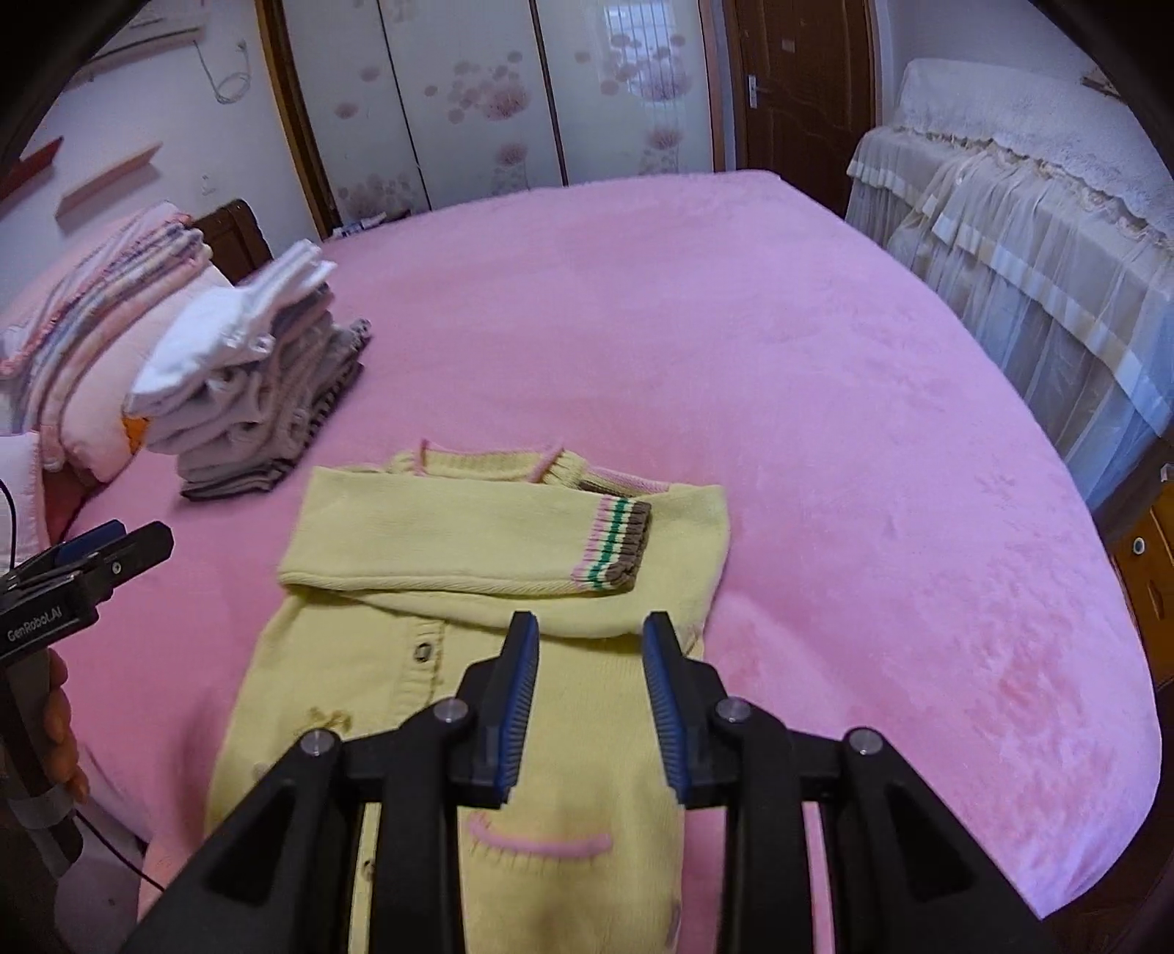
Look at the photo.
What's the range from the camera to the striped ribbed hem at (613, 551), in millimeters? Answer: 274
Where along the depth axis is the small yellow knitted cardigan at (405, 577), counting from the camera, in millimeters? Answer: 274
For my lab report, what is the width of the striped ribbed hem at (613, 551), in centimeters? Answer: 3.5
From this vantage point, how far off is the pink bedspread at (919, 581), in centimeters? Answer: 23.4
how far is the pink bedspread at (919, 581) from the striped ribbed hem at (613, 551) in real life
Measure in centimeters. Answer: 20.7
